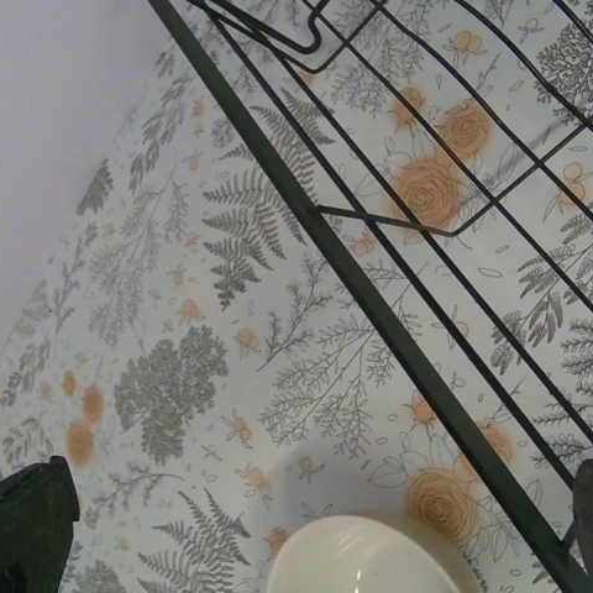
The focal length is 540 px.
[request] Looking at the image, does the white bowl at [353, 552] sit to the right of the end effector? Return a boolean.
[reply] true
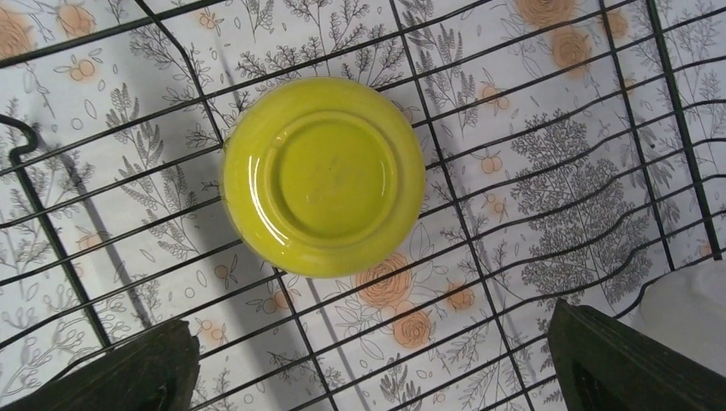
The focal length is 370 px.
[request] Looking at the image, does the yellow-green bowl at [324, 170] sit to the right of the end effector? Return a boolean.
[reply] false
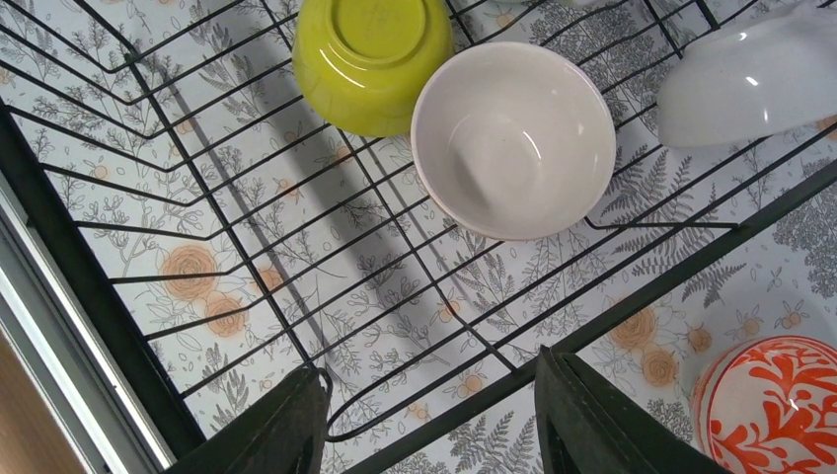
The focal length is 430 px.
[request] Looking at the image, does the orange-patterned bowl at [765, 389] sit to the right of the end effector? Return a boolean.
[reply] true
